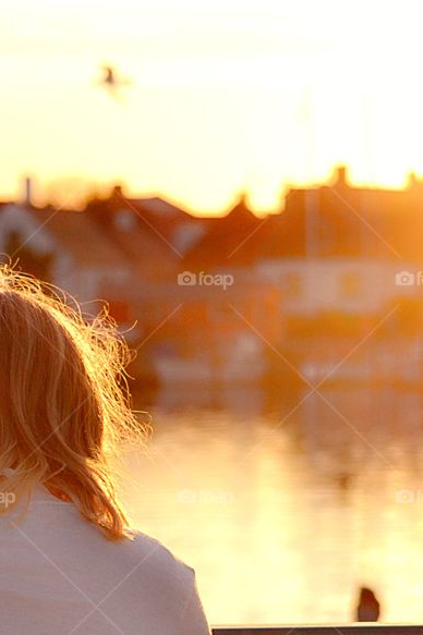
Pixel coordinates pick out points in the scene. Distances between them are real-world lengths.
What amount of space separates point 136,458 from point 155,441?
821 cm

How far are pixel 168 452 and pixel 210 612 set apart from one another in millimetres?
38210

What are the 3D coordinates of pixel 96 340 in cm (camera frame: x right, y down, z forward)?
(-17, 3, 274)

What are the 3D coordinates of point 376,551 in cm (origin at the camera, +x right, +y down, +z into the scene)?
(343, 486, 3900)

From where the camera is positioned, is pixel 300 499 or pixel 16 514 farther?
pixel 300 499

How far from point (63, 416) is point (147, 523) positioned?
40.0m

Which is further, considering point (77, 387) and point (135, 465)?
point (135, 465)

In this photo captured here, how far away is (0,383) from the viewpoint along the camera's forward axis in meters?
2.35

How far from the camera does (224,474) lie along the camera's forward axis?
5758 centimetres

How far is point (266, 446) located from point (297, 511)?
90.8 ft

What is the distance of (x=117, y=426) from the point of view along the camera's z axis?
2.63 m

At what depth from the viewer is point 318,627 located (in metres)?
2.89

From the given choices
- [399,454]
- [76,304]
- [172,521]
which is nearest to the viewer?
[76,304]

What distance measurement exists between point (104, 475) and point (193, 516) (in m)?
44.6

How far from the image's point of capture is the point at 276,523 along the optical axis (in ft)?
146

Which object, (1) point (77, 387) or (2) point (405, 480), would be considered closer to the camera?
(1) point (77, 387)

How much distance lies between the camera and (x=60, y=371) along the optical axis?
93.2 inches

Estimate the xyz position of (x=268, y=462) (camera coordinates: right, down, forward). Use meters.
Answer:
(2.01, 5.08, 65.91)

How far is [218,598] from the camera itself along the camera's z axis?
30640mm

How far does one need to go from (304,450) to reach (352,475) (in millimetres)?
16638

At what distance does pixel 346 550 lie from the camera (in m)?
39.2

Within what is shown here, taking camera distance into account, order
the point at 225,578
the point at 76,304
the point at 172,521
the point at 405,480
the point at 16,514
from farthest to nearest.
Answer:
the point at 405,480
the point at 172,521
the point at 225,578
the point at 76,304
the point at 16,514

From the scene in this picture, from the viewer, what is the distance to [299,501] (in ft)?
168
